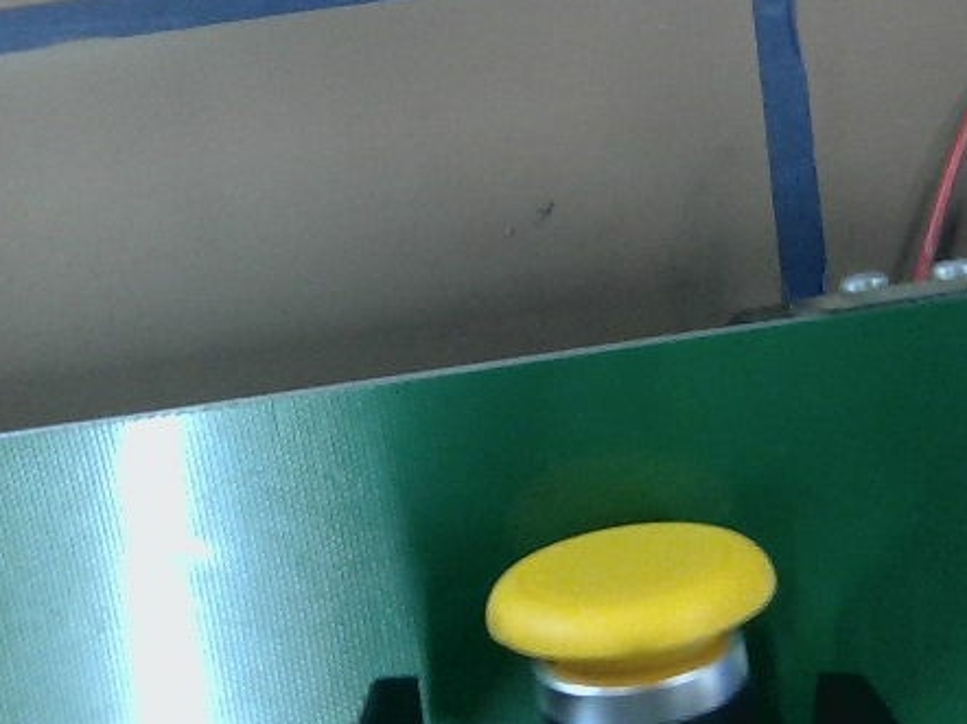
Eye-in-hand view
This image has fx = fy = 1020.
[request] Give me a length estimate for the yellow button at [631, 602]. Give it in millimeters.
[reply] 42 millimeters
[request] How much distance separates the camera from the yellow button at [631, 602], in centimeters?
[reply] 14.0 centimeters
